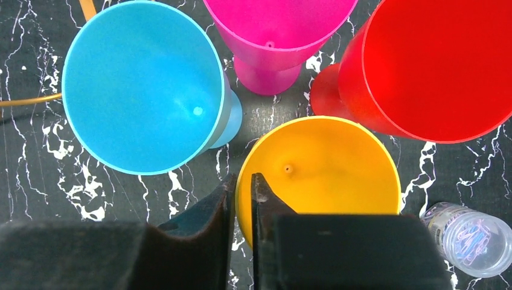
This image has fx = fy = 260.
Query: Looking at the image, how far left or right of the fingertips is the yellow bowl at x=322, y=160, in cm?
Result: Right: 5.6 centimetres
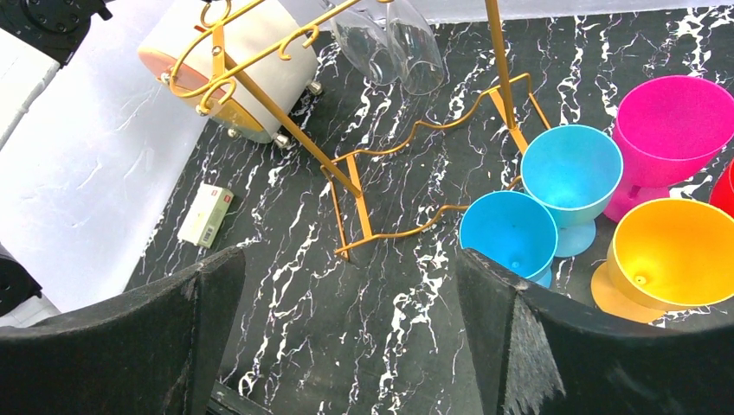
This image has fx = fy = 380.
Query: Looking at the image, how far left or right of the fingertips is the rack at x=220, y=65, in cm?
Result: Left: 11.1 centimetres
